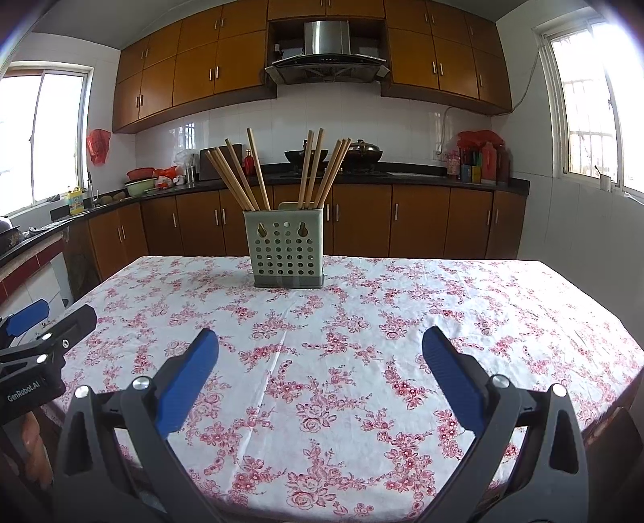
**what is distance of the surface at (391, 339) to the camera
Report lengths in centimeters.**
30.4 centimeters

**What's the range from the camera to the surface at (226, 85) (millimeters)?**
1386 millimeters

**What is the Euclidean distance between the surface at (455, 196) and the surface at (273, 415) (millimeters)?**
1673 millimeters

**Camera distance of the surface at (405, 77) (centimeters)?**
132.6 centimeters

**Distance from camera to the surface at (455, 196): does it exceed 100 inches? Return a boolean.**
false

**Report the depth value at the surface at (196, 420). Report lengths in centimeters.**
18.3 centimeters

